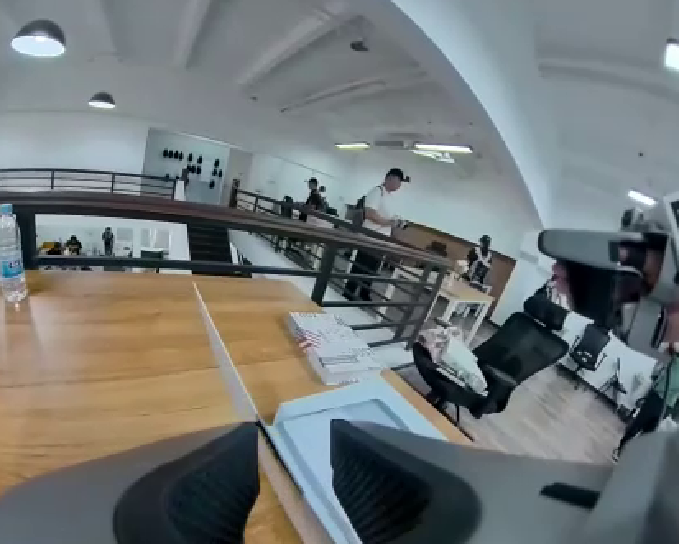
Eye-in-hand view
* **estimated depth of the surface at x=474, y=193 (cm):** 538
* **depth reading for the surface at x=254, y=130 (cm):** 607
* **nearest to cam (the surface at x=471, y=214|the surface at x=198, y=318):** surface at x=198, y=318
